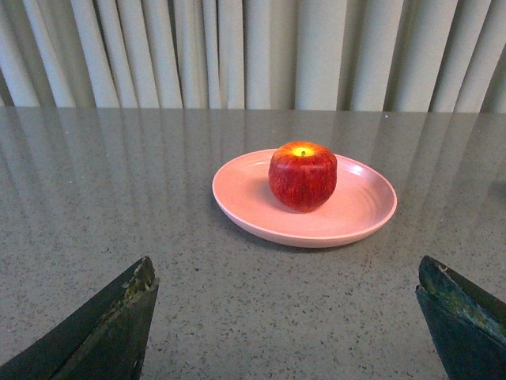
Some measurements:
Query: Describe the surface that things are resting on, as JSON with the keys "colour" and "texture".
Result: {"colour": "dark grey", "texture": "speckled"}
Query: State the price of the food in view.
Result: Can't tell from the photo.
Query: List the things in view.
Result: Red apple, pink plate, grey tabletop, pale curtain, gripper fingers
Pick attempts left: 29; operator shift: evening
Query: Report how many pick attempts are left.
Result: 29
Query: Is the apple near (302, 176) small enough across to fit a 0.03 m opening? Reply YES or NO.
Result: NO.
